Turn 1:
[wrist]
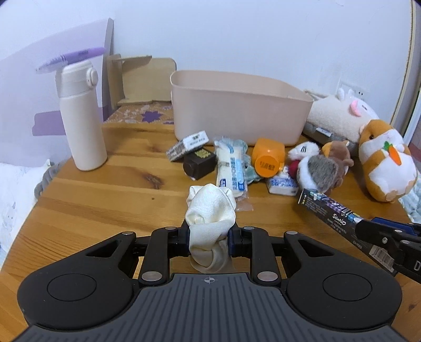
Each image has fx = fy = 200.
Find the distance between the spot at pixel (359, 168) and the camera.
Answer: Relative to the camera, the spot at pixel (359, 168) sits at a depth of 39.5 cm.
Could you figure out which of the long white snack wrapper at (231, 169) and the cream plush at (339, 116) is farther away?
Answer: Out of the long white snack wrapper at (231, 169) and the cream plush at (339, 116), the one further from the camera is the cream plush.
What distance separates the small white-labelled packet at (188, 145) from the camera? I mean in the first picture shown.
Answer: Judging by eye, the small white-labelled packet at (188, 145) is 29.4 cm from the camera.
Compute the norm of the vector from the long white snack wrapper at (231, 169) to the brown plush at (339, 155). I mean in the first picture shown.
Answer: distance from the long white snack wrapper at (231, 169) to the brown plush at (339, 155) is roughly 21.1 cm
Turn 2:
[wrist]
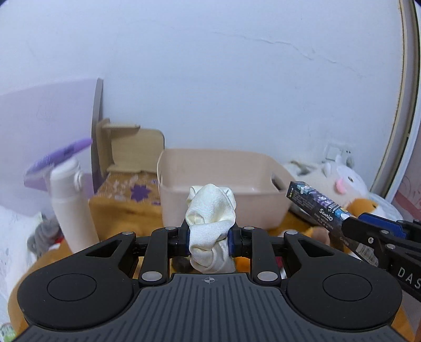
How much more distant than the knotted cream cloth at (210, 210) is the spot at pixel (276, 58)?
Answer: Measured from the camera, the spot at pixel (276, 58) sits behind the knotted cream cloth at (210, 210) by 39.3 cm.
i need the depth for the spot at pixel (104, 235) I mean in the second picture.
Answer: The spot at pixel (104, 235) is at a depth of 35.4 cm.
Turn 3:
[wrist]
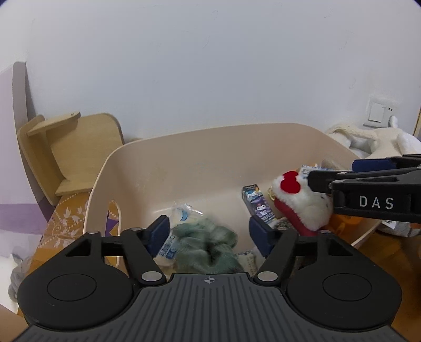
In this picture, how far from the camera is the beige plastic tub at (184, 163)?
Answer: From the lens, the beige plastic tub at (184, 163) is about 27.3 cm away.
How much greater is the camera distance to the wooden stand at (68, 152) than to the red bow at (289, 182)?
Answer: In this image, the wooden stand at (68, 152) is behind the red bow at (289, 182) by roughly 10.8 cm.
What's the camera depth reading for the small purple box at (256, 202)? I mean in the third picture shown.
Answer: Judging by eye, the small purple box at (256, 202) is 28.5 cm from the camera.
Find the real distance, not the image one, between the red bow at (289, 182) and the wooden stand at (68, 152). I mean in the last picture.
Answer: Measured point to point, the red bow at (289, 182) and the wooden stand at (68, 152) are 37.5 cm apart.
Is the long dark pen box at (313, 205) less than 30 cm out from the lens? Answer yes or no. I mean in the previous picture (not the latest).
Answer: Yes
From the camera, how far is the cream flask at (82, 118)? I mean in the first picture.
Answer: The cream flask at (82, 118) has a depth from the camera of 24.4 cm.
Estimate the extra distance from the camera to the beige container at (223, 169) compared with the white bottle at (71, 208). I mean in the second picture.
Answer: The beige container at (223, 169) is more remote from the camera than the white bottle at (71, 208) by 31.5 cm.
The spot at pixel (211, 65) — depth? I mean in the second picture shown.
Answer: The depth of the spot at pixel (211, 65) is 52.1 cm.
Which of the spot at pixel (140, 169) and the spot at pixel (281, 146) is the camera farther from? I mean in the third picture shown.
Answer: For the spot at pixel (140, 169) versus the spot at pixel (281, 146), the deeper object is the spot at pixel (281, 146).
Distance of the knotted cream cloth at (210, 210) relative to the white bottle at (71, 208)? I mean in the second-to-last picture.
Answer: The distance separating the white bottle at (71, 208) and the knotted cream cloth at (210, 210) is roughly 24.4 cm.
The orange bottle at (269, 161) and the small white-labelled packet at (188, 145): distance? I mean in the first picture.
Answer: Between the orange bottle at (269, 161) and the small white-labelled packet at (188, 145), the distance is 12.1 cm.
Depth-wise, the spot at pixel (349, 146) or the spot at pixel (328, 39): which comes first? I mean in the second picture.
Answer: Of the spot at pixel (349, 146) and the spot at pixel (328, 39), the shallower in depth is the spot at pixel (328, 39).
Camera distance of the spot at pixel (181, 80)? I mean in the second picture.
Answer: Measured from the camera, the spot at pixel (181, 80) is 53.7 cm away.
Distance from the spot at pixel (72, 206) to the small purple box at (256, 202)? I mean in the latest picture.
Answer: Between the small purple box at (256, 202) and the spot at pixel (72, 206), the distance is 33.0 cm.
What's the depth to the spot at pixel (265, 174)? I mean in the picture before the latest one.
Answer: The spot at pixel (265, 174) appears at a camera distance of 55.5 cm.
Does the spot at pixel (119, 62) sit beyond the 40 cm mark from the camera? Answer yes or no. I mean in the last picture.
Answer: No
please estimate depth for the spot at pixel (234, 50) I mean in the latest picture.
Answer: The photo places the spot at pixel (234, 50) at a depth of 29.0 cm.
